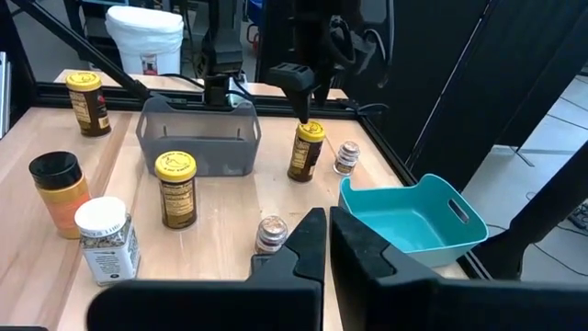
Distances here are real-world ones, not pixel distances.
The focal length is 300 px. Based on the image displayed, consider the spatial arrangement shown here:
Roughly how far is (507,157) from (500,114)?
1.283 metres

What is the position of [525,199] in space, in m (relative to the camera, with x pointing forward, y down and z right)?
(2.178, 0.235, 1.704)

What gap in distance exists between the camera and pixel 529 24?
1.322 m

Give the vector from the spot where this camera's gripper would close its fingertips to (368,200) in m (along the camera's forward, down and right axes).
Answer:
(0.392, 0.038, 0.114)

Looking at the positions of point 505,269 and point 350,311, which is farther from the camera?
point 505,269

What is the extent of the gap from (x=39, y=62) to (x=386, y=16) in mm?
2632

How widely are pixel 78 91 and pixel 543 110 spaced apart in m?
3.143

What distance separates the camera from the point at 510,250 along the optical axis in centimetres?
147.8

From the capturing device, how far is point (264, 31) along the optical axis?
1.419 m

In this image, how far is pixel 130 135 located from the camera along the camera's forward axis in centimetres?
56.9

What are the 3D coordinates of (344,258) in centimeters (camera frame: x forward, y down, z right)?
(7.6, 2.3, 1.3)

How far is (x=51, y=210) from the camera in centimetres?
35.0

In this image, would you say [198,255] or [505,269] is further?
[505,269]

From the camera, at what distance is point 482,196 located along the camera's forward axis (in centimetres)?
211.7

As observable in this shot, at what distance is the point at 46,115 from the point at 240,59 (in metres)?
0.390

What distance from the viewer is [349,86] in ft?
4.677

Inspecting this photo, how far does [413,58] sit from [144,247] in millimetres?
1374

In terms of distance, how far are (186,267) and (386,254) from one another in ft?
1.215

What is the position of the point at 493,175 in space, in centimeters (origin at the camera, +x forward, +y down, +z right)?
(236.9, 6.3, 159.8)

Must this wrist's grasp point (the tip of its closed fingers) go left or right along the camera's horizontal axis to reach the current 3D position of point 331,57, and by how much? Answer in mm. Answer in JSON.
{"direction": "right", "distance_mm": 37}

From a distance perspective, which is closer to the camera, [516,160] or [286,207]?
[286,207]

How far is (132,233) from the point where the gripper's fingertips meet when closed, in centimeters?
30.3

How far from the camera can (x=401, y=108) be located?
1.525m

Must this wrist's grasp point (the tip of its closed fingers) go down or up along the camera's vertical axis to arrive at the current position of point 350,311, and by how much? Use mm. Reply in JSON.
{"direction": "down", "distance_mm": 17}

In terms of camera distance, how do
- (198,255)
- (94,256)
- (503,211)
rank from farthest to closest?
(503,211) → (198,255) → (94,256)

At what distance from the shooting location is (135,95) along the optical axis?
2.008 ft

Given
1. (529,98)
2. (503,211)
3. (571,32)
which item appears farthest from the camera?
(529,98)
